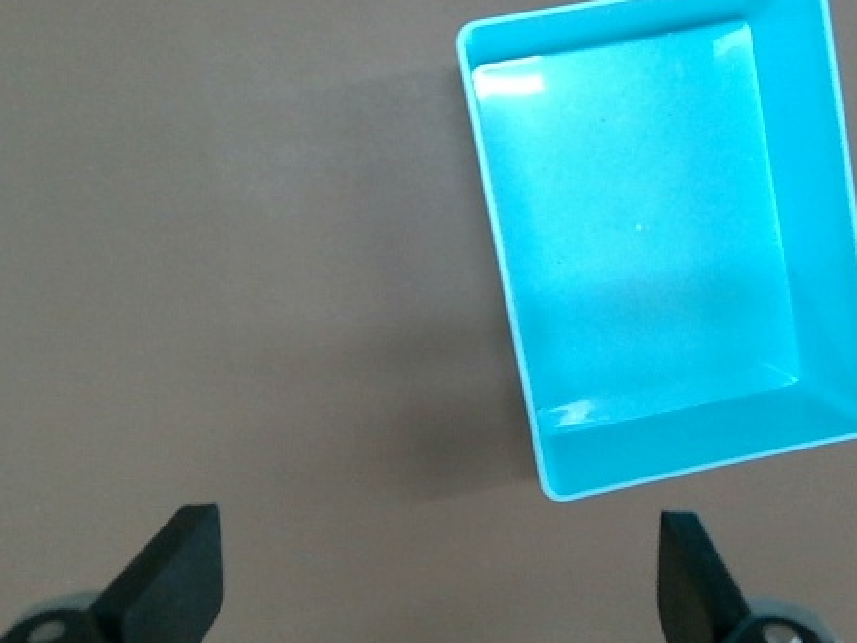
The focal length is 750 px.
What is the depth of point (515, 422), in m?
0.60
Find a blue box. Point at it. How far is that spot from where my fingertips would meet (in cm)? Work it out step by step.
Where the fingertips would meet: pixel (446, 530), depth ≈ 16.4 cm
Blue box: pixel (703, 445), depth ≈ 53.0 cm
Ahead = object depth − fingertip depth = 53.0 − 16.4 = 36.6 cm
Right of the fingertips ≈ 15.9 cm
Down from the fingertips ≈ 7.3 cm
Total distance = √(ahead² + right² + down²) = √(36.6² + 15.9² + 7.3²) = 40.6 cm
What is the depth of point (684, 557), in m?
0.13
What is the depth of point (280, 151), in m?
0.57
